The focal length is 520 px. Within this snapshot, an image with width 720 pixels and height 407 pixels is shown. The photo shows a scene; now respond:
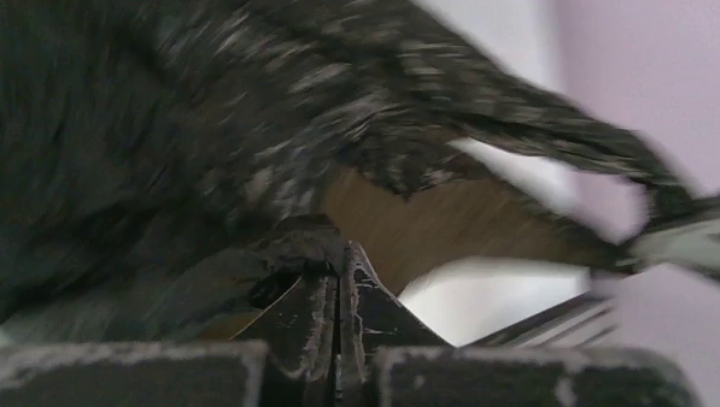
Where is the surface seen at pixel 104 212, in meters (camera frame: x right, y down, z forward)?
(-0.140, 0.005, 0.279)

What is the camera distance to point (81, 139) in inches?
11.04

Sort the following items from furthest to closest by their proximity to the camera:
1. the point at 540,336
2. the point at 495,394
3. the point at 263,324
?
the point at 540,336
the point at 263,324
the point at 495,394

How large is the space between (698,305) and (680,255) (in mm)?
602

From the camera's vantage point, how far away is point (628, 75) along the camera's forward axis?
0.784 meters

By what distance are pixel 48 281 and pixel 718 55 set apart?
0.810 metres

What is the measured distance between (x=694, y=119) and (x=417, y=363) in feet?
2.770

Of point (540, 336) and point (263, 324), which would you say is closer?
point (263, 324)

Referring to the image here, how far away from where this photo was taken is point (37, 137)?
0.903 ft

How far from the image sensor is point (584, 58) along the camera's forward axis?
0.829 meters

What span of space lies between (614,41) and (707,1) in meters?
0.126

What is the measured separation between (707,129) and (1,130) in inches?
31.86

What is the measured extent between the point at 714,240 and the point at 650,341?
25.46 inches

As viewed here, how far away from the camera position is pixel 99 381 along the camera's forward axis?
32mm

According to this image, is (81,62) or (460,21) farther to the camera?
(460,21)

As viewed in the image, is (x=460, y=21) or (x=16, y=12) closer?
(x=16, y=12)

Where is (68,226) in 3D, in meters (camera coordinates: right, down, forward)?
(-0.158, 0.013, 0.276)

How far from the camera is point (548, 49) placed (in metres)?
0.778

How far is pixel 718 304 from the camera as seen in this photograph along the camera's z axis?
2.412ft

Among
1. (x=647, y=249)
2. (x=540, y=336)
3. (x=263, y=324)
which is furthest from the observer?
(x=540, y=336)

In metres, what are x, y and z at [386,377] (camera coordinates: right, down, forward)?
(0.002, 0.011, 0.034)

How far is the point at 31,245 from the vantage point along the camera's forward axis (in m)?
0.272

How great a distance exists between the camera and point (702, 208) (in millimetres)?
259
